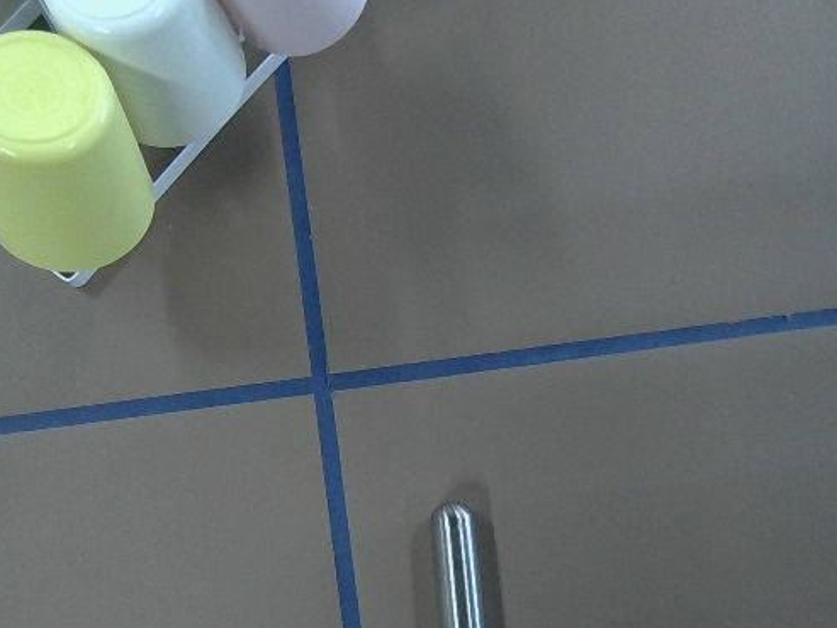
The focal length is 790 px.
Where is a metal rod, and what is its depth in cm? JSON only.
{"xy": [454, 521], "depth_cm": 41.8}
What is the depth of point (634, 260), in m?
0.447
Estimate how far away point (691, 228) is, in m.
0.450
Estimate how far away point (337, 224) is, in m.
0.447
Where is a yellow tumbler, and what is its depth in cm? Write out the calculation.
Pixel: (56, 167)
Opposite edges: (12, 32), (91, 269)
Size in the image = √((91 - 12)² + (269 - 32)²) = 250 px
Physical size ≈ 9.9 cm
Depth = focal length × physical size / size in the image = 790 × 9.9 / 250 = 31.3 cm
